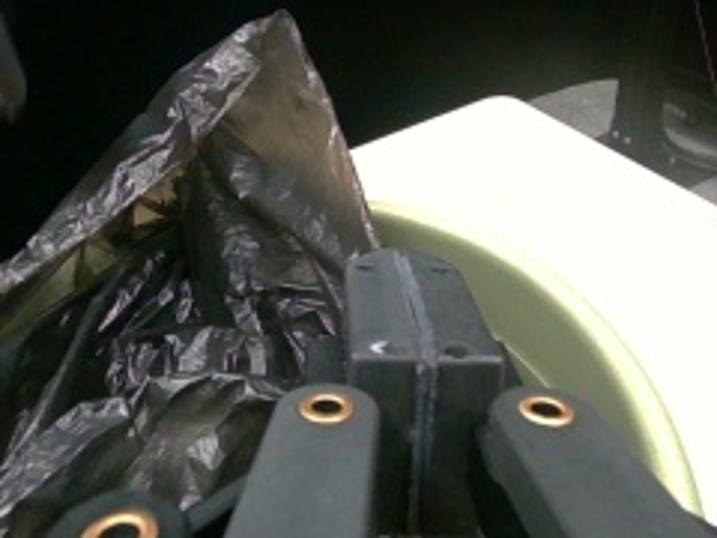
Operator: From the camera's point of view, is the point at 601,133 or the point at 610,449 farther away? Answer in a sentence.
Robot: The point at 601,133 is further away.
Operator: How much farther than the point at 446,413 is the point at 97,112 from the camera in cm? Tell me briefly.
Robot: Looks like 106.3 cm.
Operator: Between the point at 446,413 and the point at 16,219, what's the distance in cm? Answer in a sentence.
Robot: I get 129.3 cm.
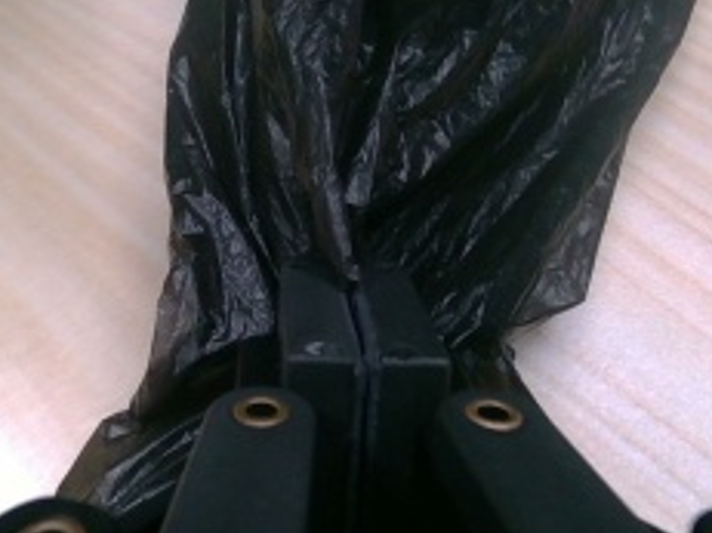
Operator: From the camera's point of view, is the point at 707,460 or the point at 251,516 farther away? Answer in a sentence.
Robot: The point at 707,460 is further away.
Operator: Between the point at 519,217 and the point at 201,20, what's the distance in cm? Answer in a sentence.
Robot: I get 6.1 cm.
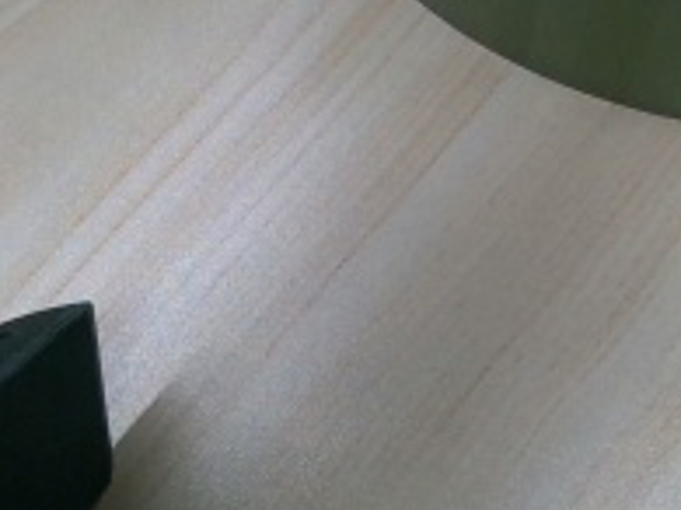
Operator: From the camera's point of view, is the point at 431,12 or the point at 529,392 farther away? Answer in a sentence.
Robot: The point at 431,12 is further away.
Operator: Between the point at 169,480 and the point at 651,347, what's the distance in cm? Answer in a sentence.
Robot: I get 6.8 cm.
